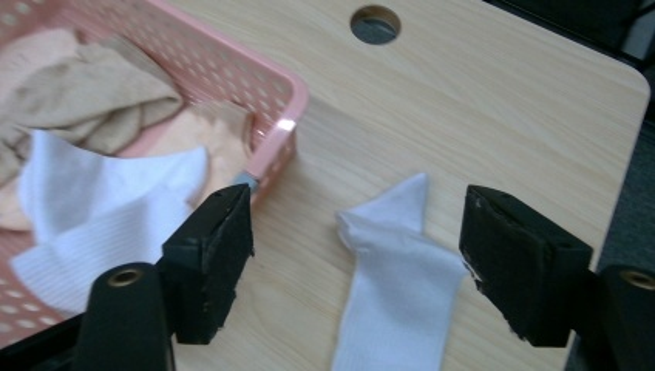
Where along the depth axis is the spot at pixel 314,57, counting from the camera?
roughly 30.5 cm
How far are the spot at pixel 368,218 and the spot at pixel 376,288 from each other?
roughly 4.8 cm
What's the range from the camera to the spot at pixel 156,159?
roughly 26.2 cm
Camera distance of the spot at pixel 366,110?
roughly 28.9 cm
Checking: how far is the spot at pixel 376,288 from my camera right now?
roughly 23.0 cm
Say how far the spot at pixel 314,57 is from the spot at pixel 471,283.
roughly 23.0 cm
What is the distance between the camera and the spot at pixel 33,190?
roughly 21.4 cm
